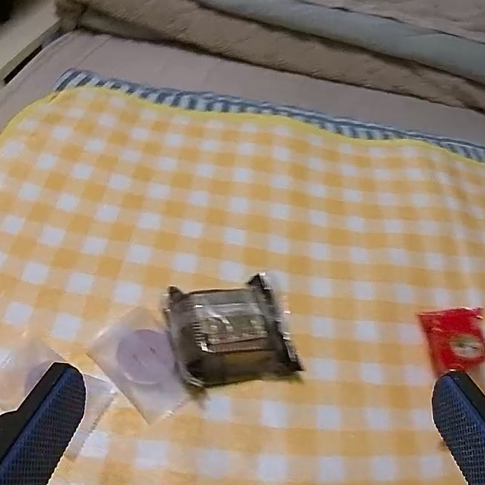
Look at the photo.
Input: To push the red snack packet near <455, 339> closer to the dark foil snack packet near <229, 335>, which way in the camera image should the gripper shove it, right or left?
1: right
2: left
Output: 2
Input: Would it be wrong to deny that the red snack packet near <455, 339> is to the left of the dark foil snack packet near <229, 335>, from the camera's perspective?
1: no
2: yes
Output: 1
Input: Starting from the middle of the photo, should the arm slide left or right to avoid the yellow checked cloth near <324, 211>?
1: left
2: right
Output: 1
